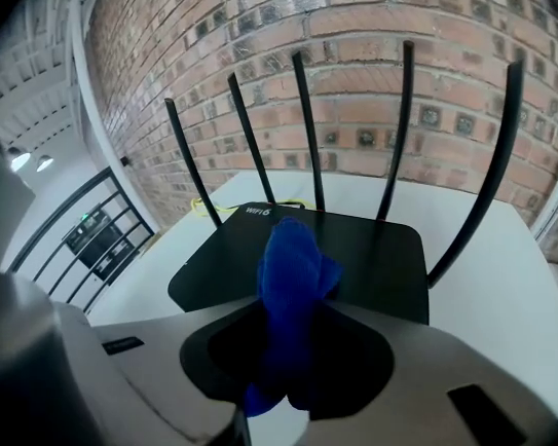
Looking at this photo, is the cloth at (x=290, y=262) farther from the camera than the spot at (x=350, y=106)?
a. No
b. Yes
a.
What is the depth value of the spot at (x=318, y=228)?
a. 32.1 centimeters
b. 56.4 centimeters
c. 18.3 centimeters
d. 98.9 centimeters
c.
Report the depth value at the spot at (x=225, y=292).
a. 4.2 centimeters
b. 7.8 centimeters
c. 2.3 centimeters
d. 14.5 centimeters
d.
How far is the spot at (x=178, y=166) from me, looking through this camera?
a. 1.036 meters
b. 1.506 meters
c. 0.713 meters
c.
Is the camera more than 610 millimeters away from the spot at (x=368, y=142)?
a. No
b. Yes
a.
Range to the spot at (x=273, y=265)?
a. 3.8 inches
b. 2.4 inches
a.
